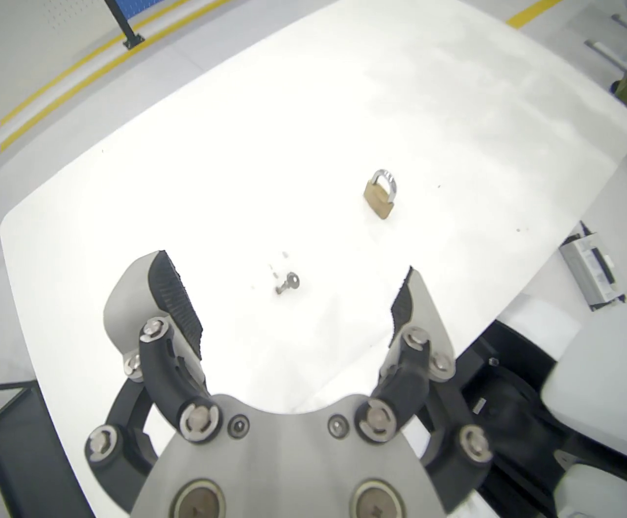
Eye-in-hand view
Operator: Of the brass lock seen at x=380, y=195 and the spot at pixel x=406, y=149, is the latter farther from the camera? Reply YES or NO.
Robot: YES.
